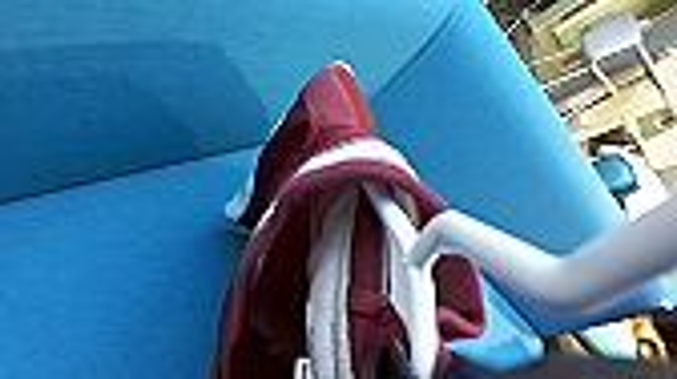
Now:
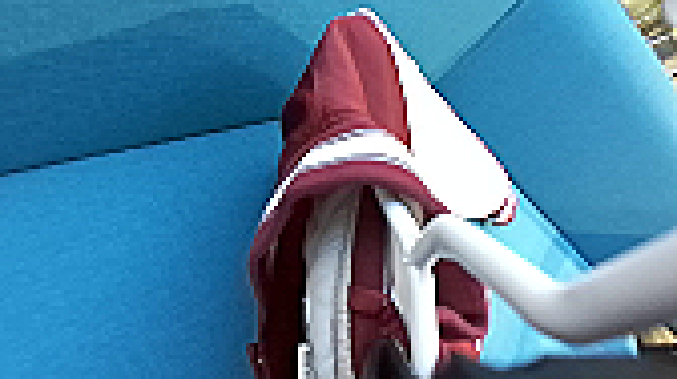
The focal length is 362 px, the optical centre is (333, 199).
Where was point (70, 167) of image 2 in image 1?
out of view
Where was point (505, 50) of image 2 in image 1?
[414, 92]
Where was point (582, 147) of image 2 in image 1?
[489, 187]
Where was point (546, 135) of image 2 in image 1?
[456, 174]
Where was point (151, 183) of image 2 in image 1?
out of view
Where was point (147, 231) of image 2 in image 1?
out of view
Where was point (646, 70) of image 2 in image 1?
[542, 119]
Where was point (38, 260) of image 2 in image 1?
out of view
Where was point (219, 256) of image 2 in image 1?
[51, 342]
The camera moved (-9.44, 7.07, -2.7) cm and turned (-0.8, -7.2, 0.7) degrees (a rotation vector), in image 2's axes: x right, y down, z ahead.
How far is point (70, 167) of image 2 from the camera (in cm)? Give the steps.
Same point in image 1: out of view, so can't triangulate
Depth by eye: about 35.0 cm
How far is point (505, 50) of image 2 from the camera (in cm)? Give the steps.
Same point in image 1: (414, 92)
Lens distortion: small
Corrected for the turn = (414, 92) rotated by (0.8, 7.2, -0.7) degrees = (462, 81)
Parallax in x = 462 - 505 = -43 px
Pixels from centre = 462 - 333 = 129 px
Depth = (focal length * move right - pixels from centre * move ahead) / parallax = (362 * (-9.44) - 129 * (-2.7)) / (-43) = (-3417.28 - (-348.3)) / (-43) = -3068.98 / (-43) = 71.4 cm
